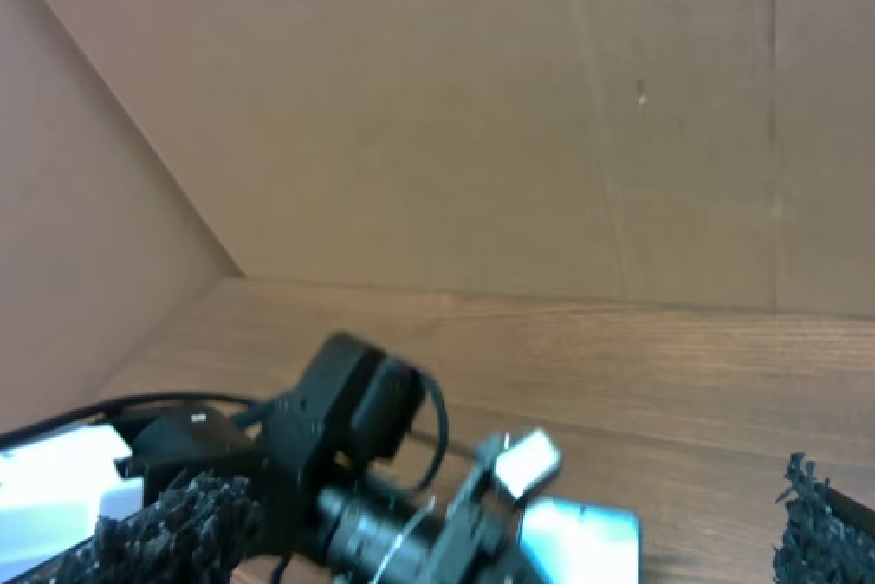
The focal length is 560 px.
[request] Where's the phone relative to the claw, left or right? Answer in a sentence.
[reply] With the gripper as reference, the phone sits to the right.
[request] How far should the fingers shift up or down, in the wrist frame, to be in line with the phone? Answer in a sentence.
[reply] To line the gripper up with the phone in its own frame, it must move 18.7 centimetres down.
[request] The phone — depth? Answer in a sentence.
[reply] The camera sees the phone at a depth of 32.5 centimetres.
